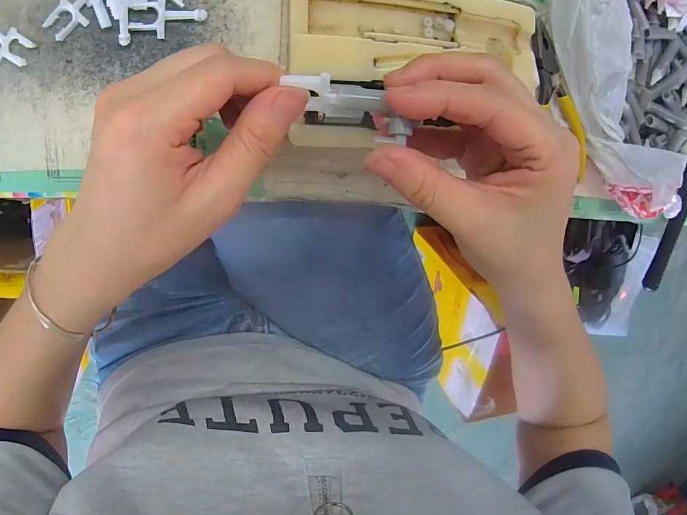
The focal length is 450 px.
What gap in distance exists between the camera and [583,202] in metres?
0.30

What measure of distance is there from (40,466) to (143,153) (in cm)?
20.4

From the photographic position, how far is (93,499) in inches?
6.34

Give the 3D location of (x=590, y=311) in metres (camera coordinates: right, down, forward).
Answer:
(0.427, 0.093, 0.674)

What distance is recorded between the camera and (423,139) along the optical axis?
188mm

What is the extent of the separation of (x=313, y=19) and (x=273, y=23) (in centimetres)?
2.3

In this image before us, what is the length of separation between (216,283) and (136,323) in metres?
0.08

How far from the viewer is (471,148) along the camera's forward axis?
192mm

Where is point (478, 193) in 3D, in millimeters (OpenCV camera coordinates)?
(54, -25, 170)

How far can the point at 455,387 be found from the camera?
817 mm

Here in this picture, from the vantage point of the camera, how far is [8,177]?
20.5 centimetres

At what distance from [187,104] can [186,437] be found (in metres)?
0.16

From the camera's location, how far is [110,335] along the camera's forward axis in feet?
1.18

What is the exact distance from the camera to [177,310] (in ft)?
1.19

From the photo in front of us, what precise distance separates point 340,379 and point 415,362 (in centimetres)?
8.0

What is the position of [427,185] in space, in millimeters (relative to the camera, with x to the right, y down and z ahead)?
(33, -27, 167)

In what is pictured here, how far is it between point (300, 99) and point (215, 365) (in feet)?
0.75

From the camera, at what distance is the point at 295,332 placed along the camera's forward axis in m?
0.35
